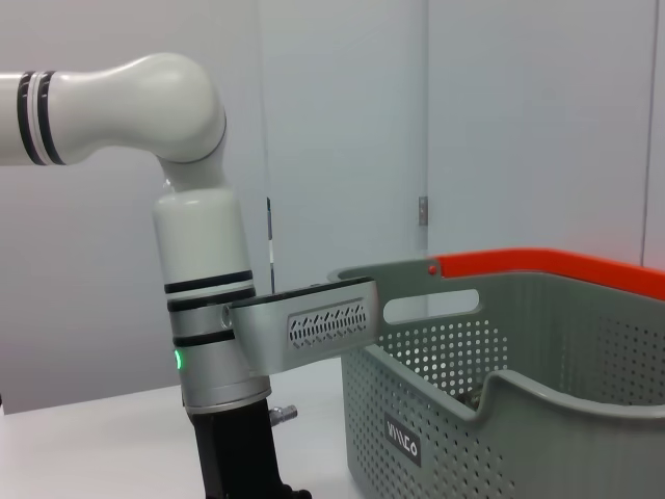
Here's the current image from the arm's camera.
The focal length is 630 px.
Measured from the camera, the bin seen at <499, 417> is 34.8 centimeters away.
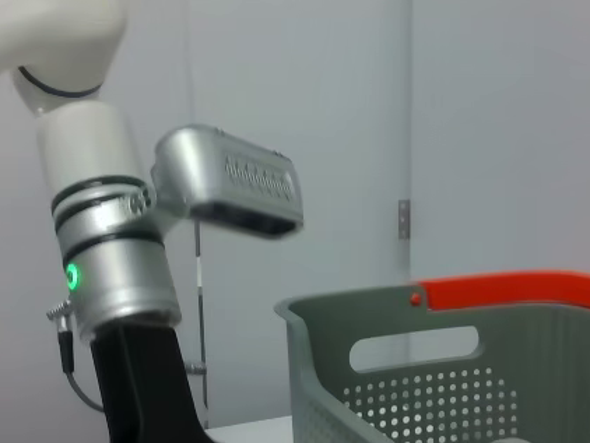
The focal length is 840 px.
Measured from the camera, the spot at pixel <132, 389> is 46.4 centimeters away.
